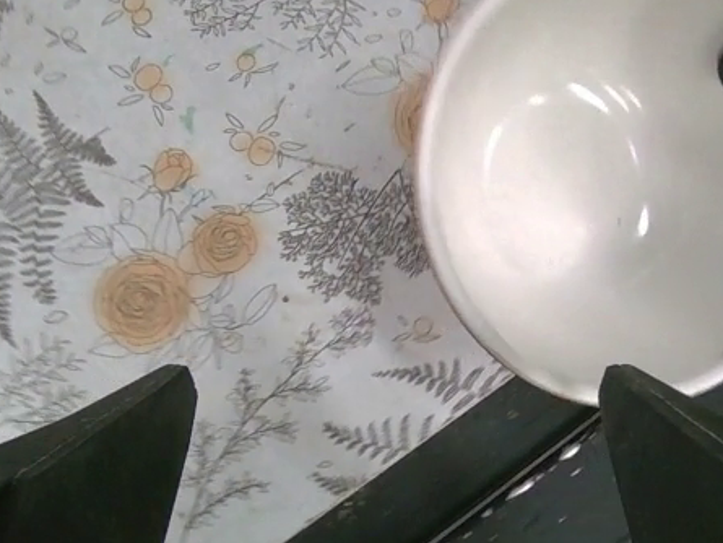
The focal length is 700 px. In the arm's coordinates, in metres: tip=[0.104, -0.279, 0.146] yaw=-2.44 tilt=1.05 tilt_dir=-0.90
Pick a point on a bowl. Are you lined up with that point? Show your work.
Bowl: pixel (629, 187)
Going straight down, the gripper lands at: (390, 388)
Gap right in the image ≈ 0.072 m
Gap up in the image ≈ 0.059 m
Image right, in the arm's axes = (cos(yaw), sin(yaw)) = (cos(-2.44), sin(-2.44)) = (-0.764, -0.645)
Image up, in the arm's axes = (-sin(yaw), cos(yaw)) = (0.645, -0.764)
Move = gap right × image right + gap up × image up = 0.072 × (-0.764, -0.645) + 0.059 × (0.645, -0.764) = (-0.017, -0.092) m
New position = tip + move = (0.104, -0.279) + (-0.017, -0.092) = (0.087, -0.371) m
Distance to move = √((-0.017)² + (-0.092)²) = 0.094 m
Lined up (within 0.02 m)? 0.094 ≥ 0.02, so no
